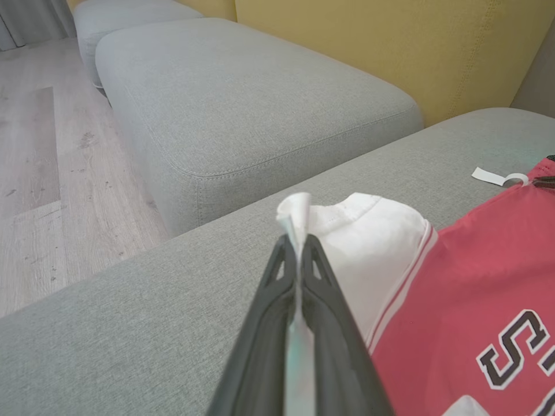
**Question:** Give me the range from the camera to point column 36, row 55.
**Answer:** 2.19m.

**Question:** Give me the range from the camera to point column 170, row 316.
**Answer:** 0.21m.

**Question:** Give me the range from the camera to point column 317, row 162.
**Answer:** 0.49m.

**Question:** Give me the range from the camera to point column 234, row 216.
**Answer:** 0.32m.

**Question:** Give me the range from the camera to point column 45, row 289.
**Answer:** 0.67m.

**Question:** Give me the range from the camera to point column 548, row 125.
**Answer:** 0.44m.

